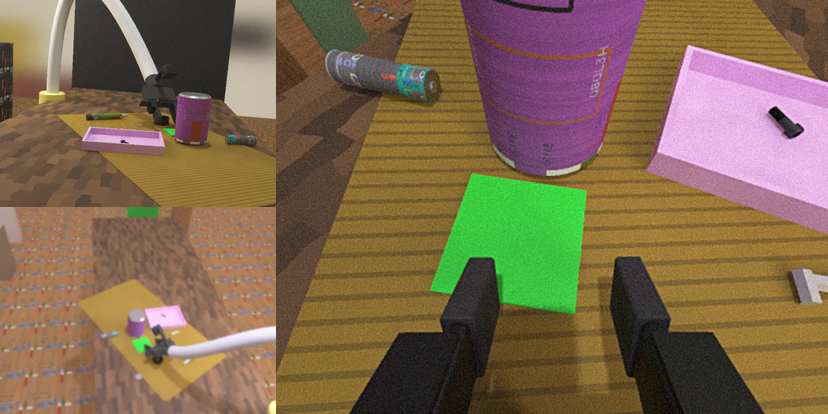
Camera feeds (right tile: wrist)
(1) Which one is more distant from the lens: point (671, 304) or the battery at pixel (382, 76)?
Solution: the battery at pixel (382, 76)
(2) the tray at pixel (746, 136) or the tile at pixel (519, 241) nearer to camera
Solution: the tile
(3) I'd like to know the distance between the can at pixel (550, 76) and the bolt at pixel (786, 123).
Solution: 7.1 in
